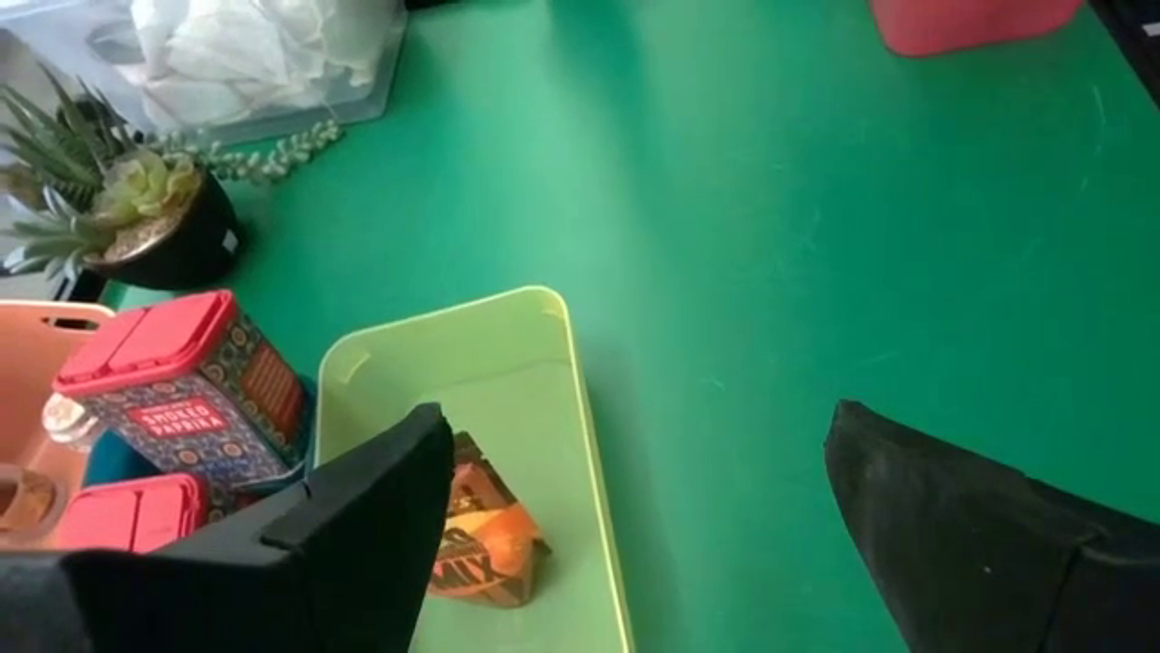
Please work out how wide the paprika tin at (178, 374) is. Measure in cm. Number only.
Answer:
9.9
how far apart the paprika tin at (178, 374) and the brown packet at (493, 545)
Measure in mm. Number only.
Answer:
141
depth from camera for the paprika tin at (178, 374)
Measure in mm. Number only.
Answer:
229
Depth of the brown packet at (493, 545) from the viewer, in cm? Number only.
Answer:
23.3
